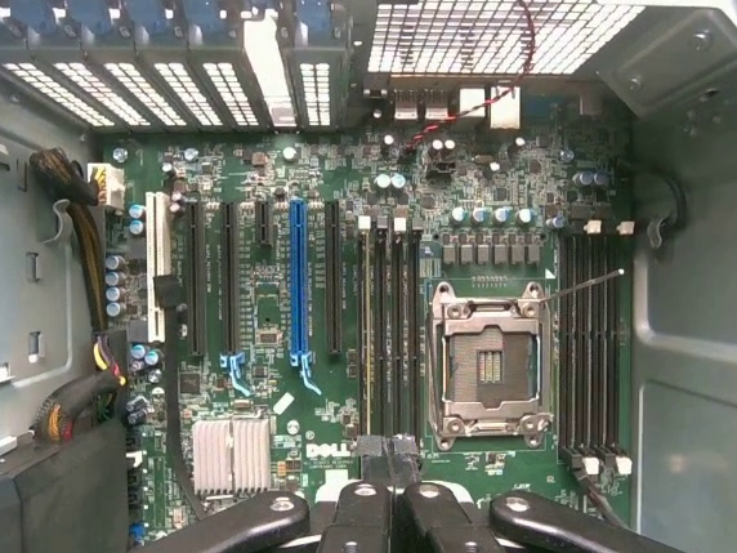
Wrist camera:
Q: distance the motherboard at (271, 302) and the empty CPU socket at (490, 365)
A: about 141 mm
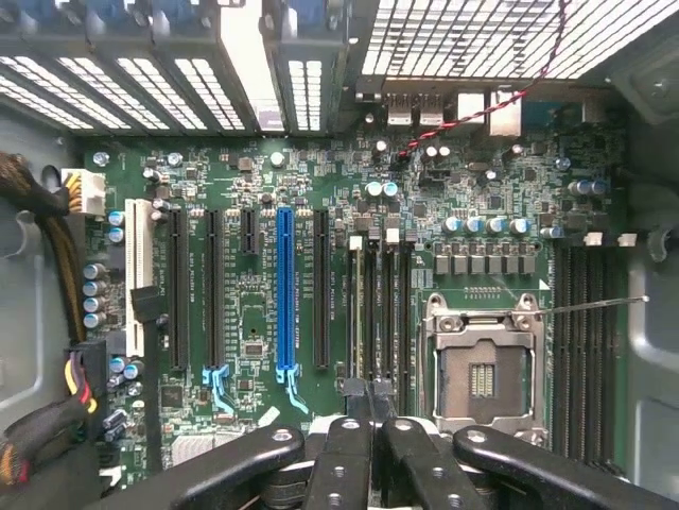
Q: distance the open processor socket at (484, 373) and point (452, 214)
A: about 98 mm
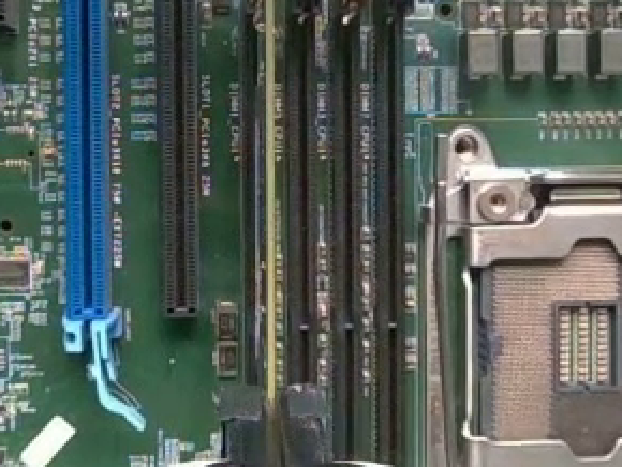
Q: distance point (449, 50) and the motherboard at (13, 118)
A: about 104 mm
